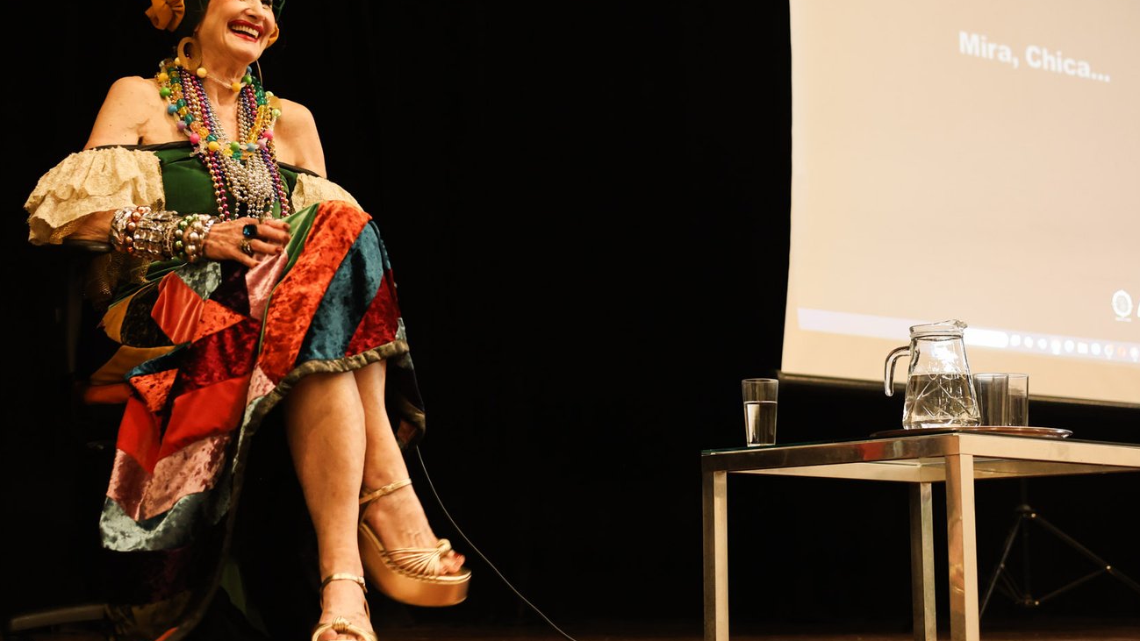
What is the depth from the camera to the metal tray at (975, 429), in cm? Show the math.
Edge pixels: (876, 432), (1073, 432)
Real size across the line of sight ≈ 27.6 cm
Size in pixels = 1073 - 876 = 197 px
Focal length ≈ 1380 px
Distance from the camera = focal length × real size / size in pixels = 1380 × 27.6 / 197 = 193.3 cm
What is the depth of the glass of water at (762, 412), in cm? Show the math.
Edge pixels: (759, 378), (759, 446)
Real size across the line of sight ≈ 10.6 cm
Size in pixels = 446 - 378 = 68 px
Distance from the camera = focal length × real size / size in pixels = 1380 × 10.6 / 68 = 215.1 cm
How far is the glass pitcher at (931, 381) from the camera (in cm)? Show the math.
Edge pixels: (931, 322), (931, 428)
Real size across the line of sight ≈ 15.3 cm
Size in pixels = 428 - 322 = 106 px
Distance from the camera = focal length × real size / size in pixels = 1380 × 15.3 / 106 = 199.2 cm
